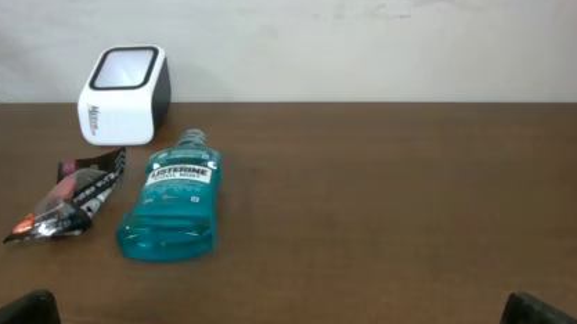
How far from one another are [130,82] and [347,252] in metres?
0.337

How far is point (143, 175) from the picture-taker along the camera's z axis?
18.81 inches

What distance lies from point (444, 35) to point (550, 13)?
124mm

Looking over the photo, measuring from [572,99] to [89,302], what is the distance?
62.3 centimetres

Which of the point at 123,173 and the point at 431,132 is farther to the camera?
the point at 431,132

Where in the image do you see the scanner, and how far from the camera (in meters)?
(123,94), 0.513 meters

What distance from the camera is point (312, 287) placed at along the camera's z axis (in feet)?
1.087

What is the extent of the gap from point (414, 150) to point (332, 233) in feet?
0.571

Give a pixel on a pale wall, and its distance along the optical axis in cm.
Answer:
(278, 0), 57.3 cm

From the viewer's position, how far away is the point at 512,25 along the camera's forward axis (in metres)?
0.564

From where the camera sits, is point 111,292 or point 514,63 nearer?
point 111,292

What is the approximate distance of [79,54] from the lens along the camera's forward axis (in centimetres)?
63.4

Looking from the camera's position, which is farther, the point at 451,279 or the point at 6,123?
the point at 6,123

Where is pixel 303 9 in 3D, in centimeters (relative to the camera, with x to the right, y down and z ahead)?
(1.9, -19.7, 57.5)

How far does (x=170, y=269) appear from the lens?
0.354 metres

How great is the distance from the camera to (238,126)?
572 mm

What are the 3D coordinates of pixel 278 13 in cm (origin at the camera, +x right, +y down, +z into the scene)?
(-1.3, -19.4, 58.1)

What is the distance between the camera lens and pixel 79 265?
361 millimetres

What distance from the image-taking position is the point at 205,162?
16.61 inches
